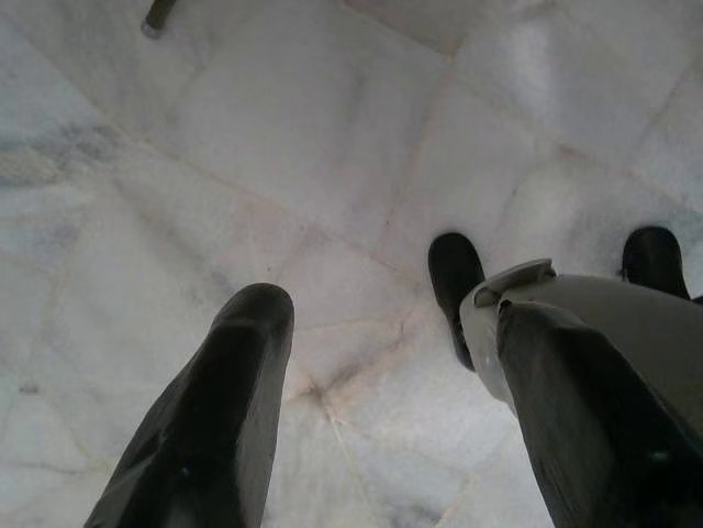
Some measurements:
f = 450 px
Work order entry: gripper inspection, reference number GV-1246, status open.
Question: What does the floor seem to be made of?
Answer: It seems to be made of marble or a similar polished stone.

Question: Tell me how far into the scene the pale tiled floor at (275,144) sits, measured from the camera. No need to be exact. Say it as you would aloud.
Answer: Sixty-two centimetres

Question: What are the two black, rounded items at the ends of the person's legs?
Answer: They are a pair of black shoes.

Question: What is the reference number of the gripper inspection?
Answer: The reference number is GV-1246.

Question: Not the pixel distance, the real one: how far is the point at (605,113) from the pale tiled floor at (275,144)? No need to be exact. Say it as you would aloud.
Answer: Forty-four centimetres

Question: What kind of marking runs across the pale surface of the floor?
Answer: Grey streaks and thin brownish lines run across it.

